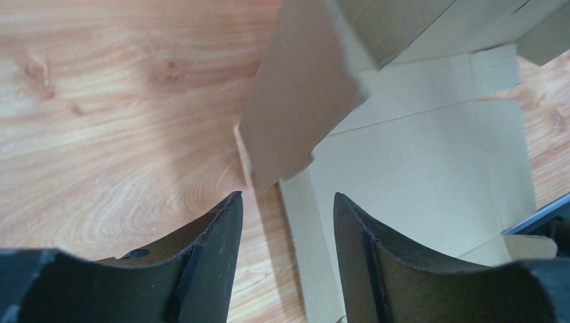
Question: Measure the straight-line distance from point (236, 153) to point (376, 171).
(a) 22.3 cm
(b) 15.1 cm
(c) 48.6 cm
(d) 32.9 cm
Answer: b

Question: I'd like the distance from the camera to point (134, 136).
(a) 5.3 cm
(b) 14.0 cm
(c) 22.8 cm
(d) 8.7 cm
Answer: c

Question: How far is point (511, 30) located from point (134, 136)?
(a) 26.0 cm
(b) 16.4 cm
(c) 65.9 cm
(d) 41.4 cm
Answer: d

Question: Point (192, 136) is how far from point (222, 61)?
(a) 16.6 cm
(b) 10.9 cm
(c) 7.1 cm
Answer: c

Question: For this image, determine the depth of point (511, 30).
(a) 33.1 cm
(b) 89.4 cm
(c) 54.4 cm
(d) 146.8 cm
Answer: a

